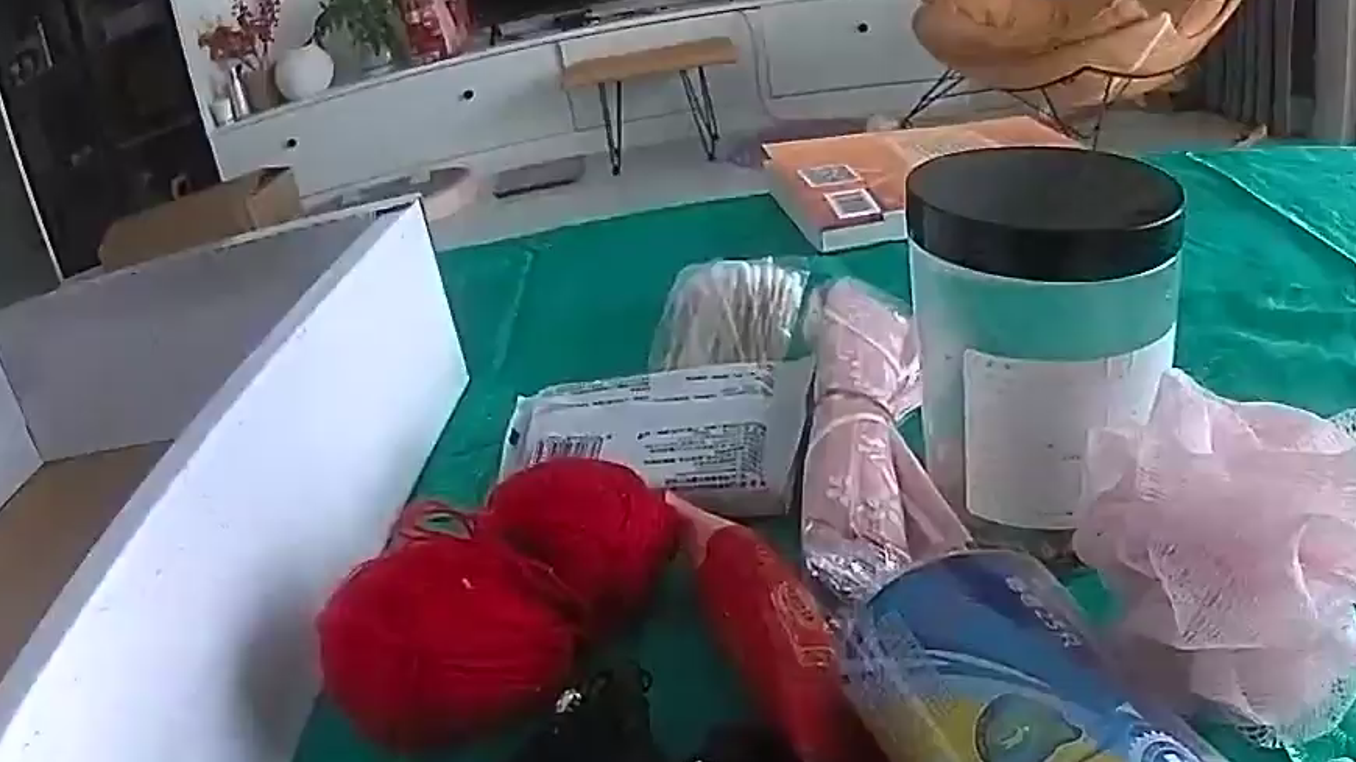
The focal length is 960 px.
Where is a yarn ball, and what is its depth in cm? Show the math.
Location: (588, 519)
Edge pixels: (521, 471), (650, 588)
Size in the image = √((650 − 521)² + (588 − 471)²) = 174 px
Physical size ≈ 5.4 cm
Depth = focal length × physical size / size in the image = 960 × 5.4 / 174 = 29.8 cm
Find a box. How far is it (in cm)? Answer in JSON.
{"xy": [250, 203], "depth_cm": 243.2}
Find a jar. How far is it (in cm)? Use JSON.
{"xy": [1046, 259], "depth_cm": 24.8}
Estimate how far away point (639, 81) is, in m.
2.622
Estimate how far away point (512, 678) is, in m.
0.260
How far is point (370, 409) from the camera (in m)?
0.363
